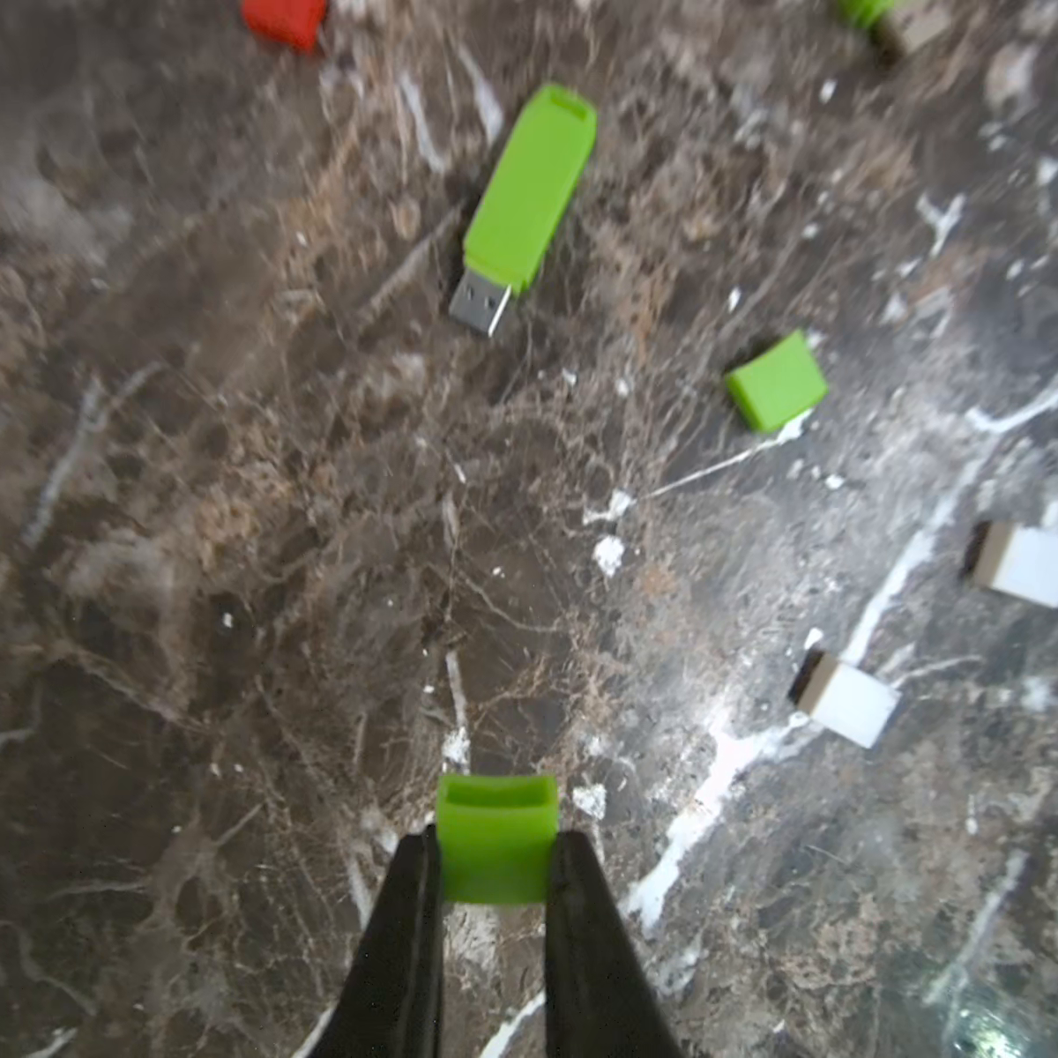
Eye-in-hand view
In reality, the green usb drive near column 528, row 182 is 1.9 cm wide.
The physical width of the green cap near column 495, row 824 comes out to 1.7 cm.
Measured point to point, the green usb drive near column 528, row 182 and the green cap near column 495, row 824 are 13.1 cm apart.
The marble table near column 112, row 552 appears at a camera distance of 16.3 cm.
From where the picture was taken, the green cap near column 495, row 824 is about 8.8 cm away.
